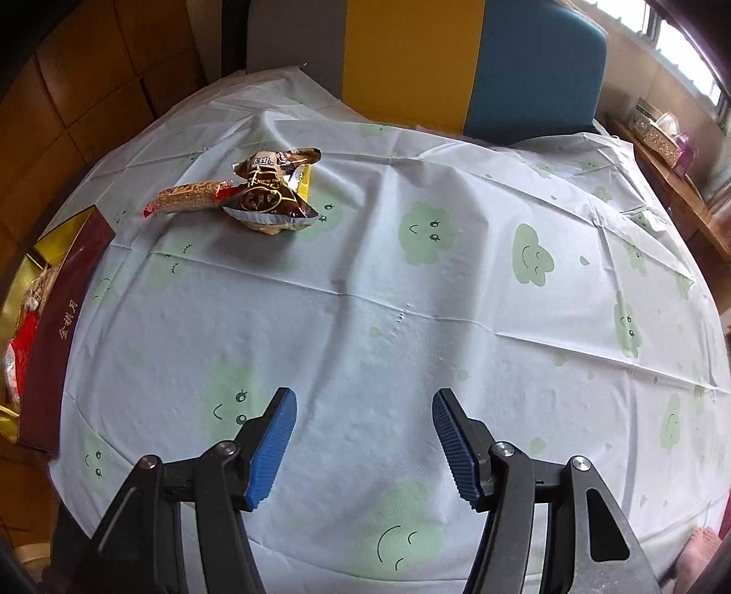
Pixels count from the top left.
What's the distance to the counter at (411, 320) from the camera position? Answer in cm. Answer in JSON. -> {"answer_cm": 17.9}
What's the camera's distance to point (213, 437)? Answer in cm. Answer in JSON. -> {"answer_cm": 14.2}
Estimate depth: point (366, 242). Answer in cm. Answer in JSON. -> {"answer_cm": 20.5}
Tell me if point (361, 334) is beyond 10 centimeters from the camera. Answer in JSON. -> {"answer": true}
